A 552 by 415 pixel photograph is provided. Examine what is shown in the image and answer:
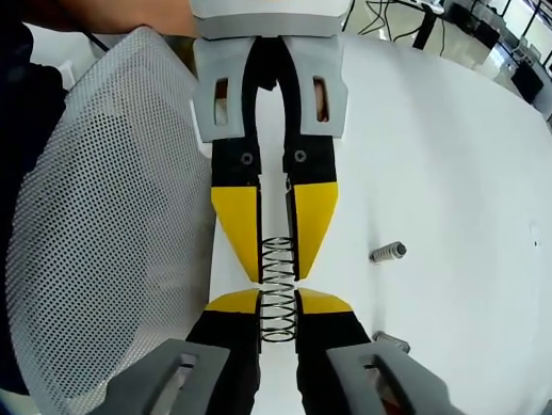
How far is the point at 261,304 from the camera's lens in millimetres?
102

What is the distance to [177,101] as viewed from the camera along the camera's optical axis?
0.22 metres

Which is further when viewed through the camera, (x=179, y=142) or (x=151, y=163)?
(x=179, y=142)

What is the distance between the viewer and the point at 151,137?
0.20 metres

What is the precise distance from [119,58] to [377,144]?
317mm

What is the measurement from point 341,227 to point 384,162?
108 millimetres

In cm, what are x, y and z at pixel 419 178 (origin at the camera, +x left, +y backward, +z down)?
(-19.3, -25.8, -3.6)

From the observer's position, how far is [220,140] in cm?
10.2

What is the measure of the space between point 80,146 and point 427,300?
0.38m

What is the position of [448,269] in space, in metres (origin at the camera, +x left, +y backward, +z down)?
(-0.218, -0.218, 0.082)

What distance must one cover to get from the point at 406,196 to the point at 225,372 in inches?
10.77

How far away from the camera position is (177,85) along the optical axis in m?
0.21

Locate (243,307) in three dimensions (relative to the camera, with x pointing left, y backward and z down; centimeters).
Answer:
(1.4, -9.1, 4.4)

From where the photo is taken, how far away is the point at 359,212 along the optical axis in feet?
0.80

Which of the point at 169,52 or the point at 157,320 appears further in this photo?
the point at 157,320

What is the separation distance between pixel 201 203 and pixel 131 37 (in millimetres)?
213

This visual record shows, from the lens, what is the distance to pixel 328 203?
0.11m

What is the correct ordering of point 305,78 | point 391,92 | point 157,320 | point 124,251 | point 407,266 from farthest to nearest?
point 391,92 → point 407,266 → point 157,320 → point 124,251 → point 305,78

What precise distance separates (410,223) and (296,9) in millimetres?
252

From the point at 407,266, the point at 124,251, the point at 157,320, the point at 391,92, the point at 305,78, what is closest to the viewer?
the point at 305,78

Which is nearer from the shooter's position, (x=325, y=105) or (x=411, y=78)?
(x=325, y=105)

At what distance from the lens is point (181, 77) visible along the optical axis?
0.684 feet

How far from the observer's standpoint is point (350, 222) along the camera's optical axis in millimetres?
240
